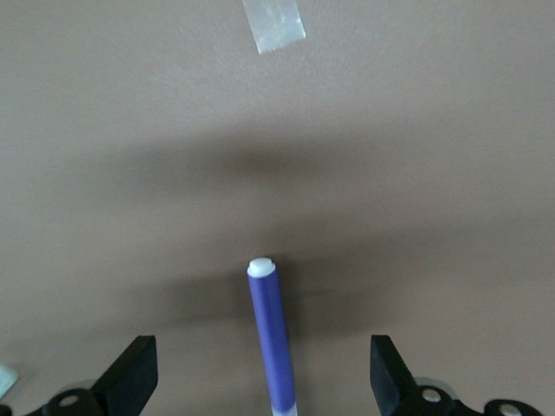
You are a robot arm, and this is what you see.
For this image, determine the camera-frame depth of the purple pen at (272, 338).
Approx. 0.202m
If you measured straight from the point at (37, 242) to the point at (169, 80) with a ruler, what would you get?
Approx. 0.112m
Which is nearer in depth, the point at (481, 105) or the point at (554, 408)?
The point at (481, 105)
